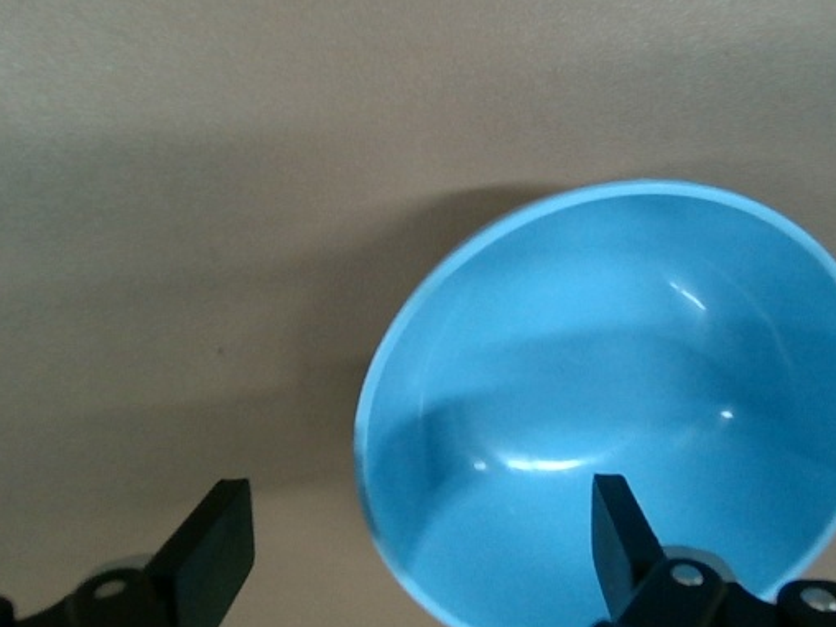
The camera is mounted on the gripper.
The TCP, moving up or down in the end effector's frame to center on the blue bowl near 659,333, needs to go 3.5 centimeters up.
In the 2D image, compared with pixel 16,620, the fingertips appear higher.
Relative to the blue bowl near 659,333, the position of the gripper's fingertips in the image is lower.
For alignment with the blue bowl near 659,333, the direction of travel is right.
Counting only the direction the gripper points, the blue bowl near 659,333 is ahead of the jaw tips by 3.6 centimeters.
